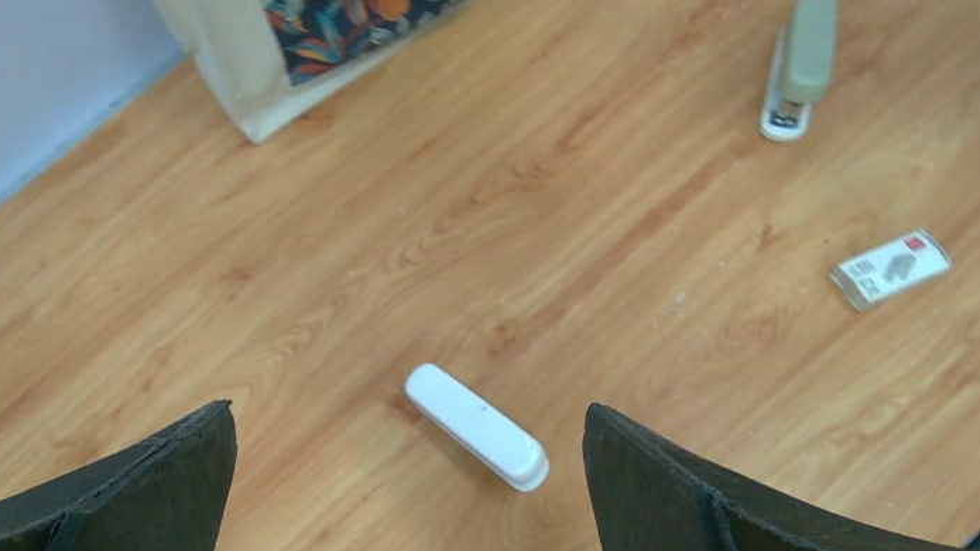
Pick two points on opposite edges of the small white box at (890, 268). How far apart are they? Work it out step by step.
Physical span: about 3.1 cm
Opposite edges: (880, 246), (901, 290)
Apparent span = sqrt((901 - 880)^2 + (290 - 246)^2) = 49 px
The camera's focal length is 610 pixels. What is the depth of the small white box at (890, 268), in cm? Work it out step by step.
Depth = focal length * physical span / apparent span = 610 * 3.1 / 49 = 38.6 cm
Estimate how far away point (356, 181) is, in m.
0.510
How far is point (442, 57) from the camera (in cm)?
53.4
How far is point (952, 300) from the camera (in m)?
0.388
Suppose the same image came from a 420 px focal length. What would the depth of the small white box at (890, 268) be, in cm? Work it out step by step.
Depth = focal length * physical span / apparent span = 420 * 3.1 / 49 = 26.6 cm
